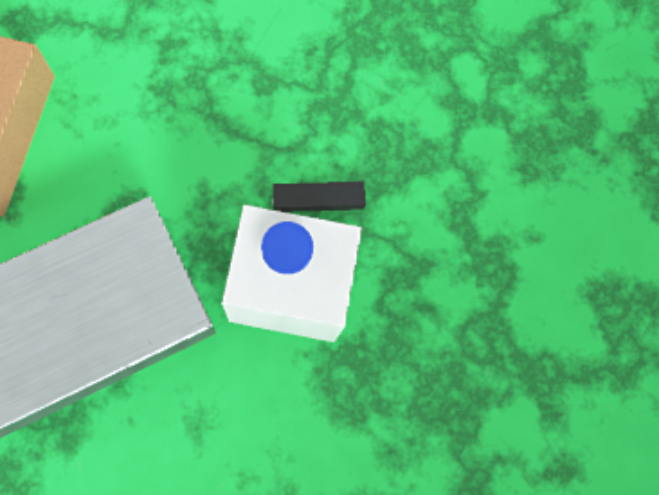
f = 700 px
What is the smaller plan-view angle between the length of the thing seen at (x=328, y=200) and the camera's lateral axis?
Approx. 3 degrees.

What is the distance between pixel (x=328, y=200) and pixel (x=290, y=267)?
Approx. 9.3 centimeters.

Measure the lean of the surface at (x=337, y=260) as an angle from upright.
Approx. 90 degrees.

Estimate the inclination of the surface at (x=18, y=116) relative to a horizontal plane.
Approx. 89 degrees.

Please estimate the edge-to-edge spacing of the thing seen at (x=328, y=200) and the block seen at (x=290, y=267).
Approx. 2.0 centimeters.

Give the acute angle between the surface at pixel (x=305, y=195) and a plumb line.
Approx. 90 degrees.

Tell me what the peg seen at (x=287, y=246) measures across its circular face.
Approx. 3.0 centimeters.

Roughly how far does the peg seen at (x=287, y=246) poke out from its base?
Approx. 0.7 centimeters.

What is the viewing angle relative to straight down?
Approx. 16 degrees.

